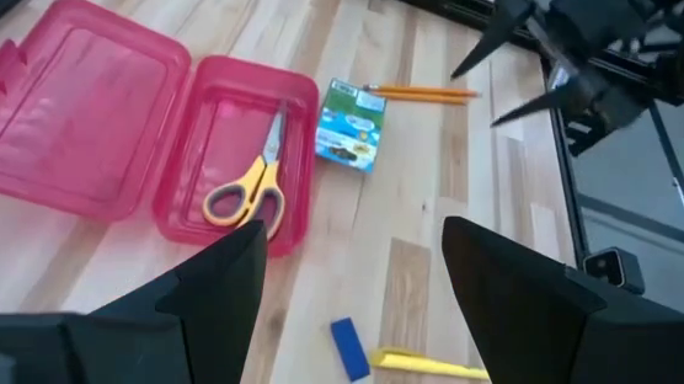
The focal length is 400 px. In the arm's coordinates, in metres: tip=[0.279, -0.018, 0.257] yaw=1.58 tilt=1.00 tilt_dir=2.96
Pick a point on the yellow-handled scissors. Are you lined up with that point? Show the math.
Yellow-handled scissors: at (256, 186)
Spot straight below the gripper: (239, 377)
Offset right in the picture ≈ -0.003 m
Offset up in the picture ≈ 0.171 m
Picture right, in the arm's axes = (cos(yaw), sin(yaw)) = (cos(1.58), sin(1.58)) = (-0.009, 1.000)
Picture up, in the arm's axes = (-sin(yaw), cos(yaw)) = (-1.000, -0.009)
Move = offset right × picture right + offset up × picture up = -0.003 × (-0.009, 1.000) + 0.171 × (-1.000, -0.009) = (-0.171, -0.005) m
Target = tip + move = (0.279, -0.018) + (-0.171, -0.005) = (0.108, -0.023) m
Length of the move = √((-0.171)² + (-0.005)²) = 0.171 m
Lined up (within 0.02 m)? 0.171 ≥ 0.02, so no
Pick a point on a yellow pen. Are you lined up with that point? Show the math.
Yellow pen: at (388, 358)
Spot straight below the gripper: (239, 377)
Offset right in the picture ≈ 0.126 m
Offset up in the picture ≈ 0.018 m
Picture right, in the arm's axes = (cos(yaw), sin(yaw)) = (cos(1.58), sin(1.58)) = (-0.009, 1.000)
Picture up, in the arm's axes = (-sin(yaw), cos(yaw)) = (-1.000, -0.009)
Move = offset right × picture right + offset up × picture up = 0.126 × (-0.009, 1.000) + 0.018 × (-1.000, -0.009) = (-0.019, 0.126) m
Target = tip + move = (0.279, -0.018) + (-0.019, 0.126) = (0.260, 0.108) m
Length of the move = √((-0.019)² + 0.126²) = 0.127 m
Lined up (within 0.02 m)? 0.127 ≥ 0.02, so no
